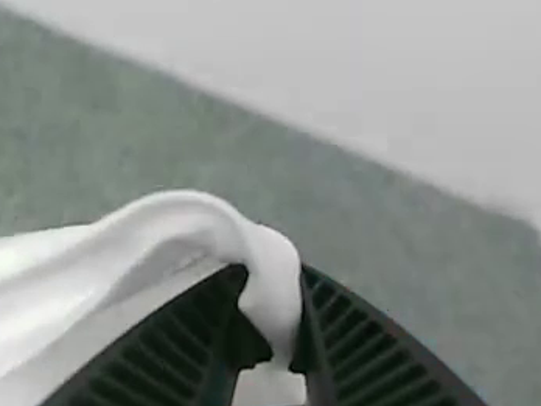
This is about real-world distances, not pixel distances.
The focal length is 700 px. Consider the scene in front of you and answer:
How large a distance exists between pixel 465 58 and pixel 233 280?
1.411 feet

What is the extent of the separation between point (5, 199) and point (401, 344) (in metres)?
0.367

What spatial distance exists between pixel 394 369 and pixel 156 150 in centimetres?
41.3

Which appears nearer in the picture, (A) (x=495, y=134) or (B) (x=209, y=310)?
(B) (x=209, y=310)

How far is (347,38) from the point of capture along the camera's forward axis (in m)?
0.505

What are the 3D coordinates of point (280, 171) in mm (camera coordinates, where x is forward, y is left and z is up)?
(547, -8, 24)

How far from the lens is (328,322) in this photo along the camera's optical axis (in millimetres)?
118

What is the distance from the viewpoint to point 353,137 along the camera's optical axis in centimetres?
59.0

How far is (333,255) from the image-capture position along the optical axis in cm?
52.9

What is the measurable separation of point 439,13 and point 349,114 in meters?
0.120

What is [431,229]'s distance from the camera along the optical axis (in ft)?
1.956

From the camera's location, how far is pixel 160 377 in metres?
0.103

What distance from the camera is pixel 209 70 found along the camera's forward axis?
540 mm

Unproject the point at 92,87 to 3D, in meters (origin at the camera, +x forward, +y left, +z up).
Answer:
(0.499, 0.124, 0.081)

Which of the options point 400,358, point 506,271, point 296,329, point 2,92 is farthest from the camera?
point 506,271

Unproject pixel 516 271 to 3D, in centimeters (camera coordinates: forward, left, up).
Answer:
(62.2, -22.2, -6.2)

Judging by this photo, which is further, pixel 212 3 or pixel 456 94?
pixel 456 94

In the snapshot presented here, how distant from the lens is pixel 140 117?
50.6cm

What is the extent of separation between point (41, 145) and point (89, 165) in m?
0.032

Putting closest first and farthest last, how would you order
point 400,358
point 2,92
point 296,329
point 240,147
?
point 400,358, point 296,329, point 2,92, point 240,147

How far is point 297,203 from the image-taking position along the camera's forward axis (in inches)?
21.20

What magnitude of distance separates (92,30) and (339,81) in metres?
0.186

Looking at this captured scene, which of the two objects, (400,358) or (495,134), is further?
(495,134)
